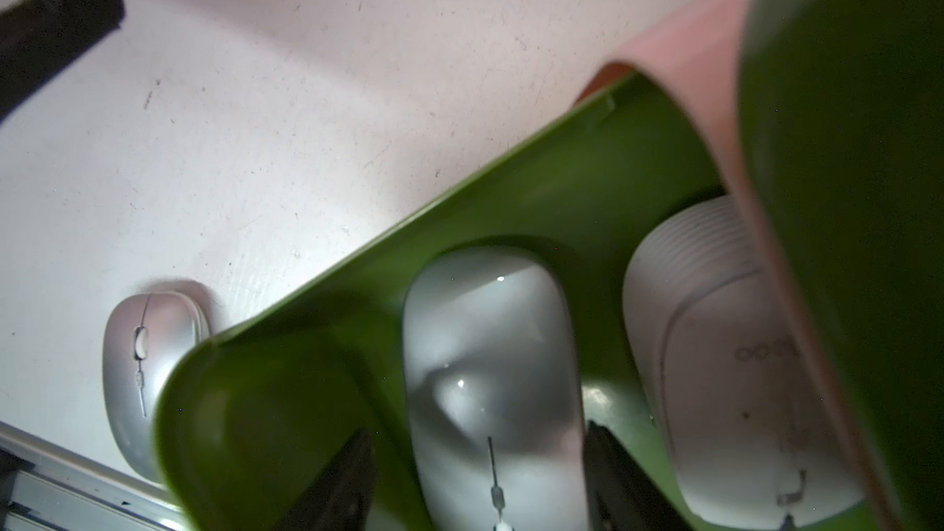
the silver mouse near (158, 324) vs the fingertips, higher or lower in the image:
higher
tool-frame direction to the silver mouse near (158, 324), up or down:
down
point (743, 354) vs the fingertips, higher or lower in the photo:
higher
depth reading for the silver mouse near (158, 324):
191 mm
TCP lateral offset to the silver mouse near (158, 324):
178 mm left
